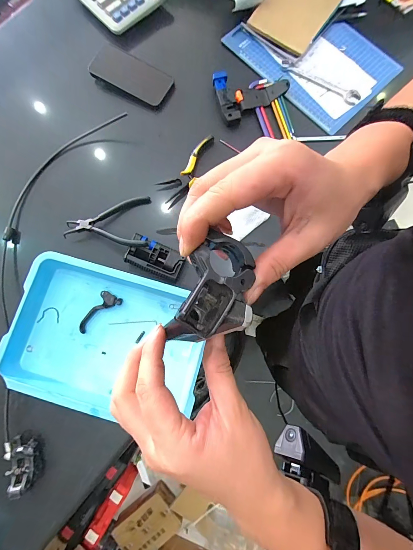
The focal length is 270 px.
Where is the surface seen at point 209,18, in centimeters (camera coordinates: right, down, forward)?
(0.6, -59.0, 62.5)

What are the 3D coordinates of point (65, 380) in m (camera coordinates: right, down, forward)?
(-0.237, 0.177, 0.455)

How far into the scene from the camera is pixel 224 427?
18.2 cm

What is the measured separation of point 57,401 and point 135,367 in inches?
12.25

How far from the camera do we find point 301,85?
1.833 feet

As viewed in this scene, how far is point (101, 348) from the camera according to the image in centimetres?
46.8

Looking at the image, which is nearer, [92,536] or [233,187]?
[233,187]

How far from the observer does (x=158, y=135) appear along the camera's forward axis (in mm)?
554

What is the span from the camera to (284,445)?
0.257 metres

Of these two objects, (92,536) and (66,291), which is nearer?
(66,291)

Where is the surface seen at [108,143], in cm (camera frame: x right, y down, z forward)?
(-20.0, -26.7, 55.2)

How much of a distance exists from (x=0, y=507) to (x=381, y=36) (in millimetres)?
1186

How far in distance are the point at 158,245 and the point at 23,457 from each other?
392 mm

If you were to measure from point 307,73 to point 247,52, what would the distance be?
0.134m

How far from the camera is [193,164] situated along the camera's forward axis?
1.677ft

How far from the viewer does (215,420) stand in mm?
185

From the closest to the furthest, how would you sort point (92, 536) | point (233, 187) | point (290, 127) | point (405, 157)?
point (233, 187)
point (405, 157)
point (290, 127)
point (92, 536)

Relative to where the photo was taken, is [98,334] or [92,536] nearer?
[98,334]

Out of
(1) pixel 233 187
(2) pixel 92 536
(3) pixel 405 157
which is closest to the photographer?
(1) pixel 233 187

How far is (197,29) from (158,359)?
0.750 metres

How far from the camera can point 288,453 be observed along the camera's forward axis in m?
0.250

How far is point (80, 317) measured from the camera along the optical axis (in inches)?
18.87

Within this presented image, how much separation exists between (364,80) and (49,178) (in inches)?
26.39
